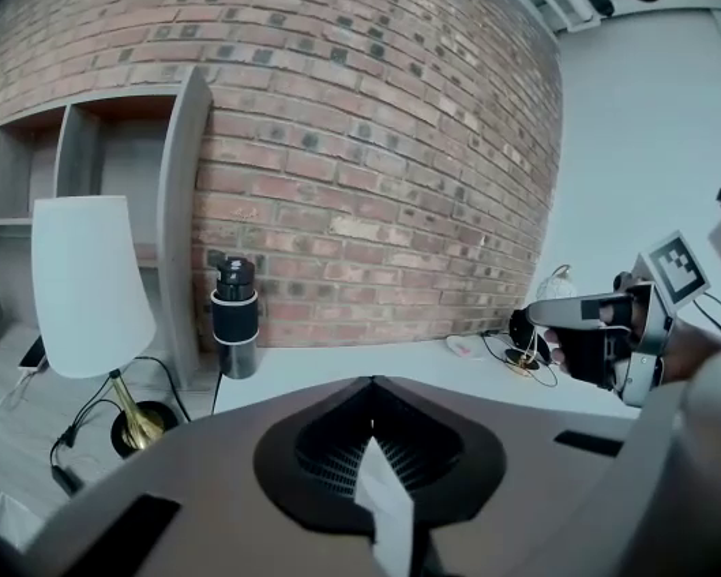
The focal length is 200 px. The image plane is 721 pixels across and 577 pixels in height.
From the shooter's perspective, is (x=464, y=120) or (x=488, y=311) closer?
(x=464, y=120)

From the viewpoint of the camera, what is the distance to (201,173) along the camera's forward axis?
0.333m

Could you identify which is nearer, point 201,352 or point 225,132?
point 225,132

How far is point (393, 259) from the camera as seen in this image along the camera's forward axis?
0.561 metres

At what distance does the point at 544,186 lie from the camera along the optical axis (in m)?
0.699

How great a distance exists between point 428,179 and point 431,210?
8.9 cm

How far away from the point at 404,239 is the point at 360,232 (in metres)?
0.131

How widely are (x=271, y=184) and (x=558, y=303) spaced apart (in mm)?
516

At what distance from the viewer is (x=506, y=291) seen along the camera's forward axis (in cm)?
83.5

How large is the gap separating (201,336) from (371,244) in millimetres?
500

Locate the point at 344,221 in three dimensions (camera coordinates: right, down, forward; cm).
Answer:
(-4.0, -16.0, 47.7)

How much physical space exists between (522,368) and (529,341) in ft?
0.480

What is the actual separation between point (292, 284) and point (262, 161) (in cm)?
28.6

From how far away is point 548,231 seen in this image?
0.812 m

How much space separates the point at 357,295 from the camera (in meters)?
0.564

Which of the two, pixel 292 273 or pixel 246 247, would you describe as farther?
pixel 292 273

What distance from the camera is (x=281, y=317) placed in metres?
0.512

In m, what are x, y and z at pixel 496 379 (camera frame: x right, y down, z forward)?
(0.432, 0.299, 0.554)

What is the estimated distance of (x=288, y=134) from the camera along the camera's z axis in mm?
362

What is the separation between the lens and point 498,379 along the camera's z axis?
555 mm

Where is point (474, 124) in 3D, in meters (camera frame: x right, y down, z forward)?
(0.357, -0.517, 0.483)

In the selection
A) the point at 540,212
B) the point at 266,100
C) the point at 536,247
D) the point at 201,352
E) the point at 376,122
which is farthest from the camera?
the point at 536,247

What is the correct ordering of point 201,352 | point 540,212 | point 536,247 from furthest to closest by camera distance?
point 536,247, point 540,212, point 201,352
